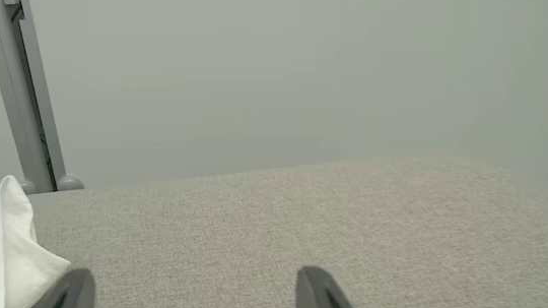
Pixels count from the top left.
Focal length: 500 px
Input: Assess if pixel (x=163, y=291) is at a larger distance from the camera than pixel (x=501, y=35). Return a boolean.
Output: false
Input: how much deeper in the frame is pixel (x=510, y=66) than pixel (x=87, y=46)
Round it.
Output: 19 cm
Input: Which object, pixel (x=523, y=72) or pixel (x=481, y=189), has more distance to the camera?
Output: pixel (x=523, y=72)
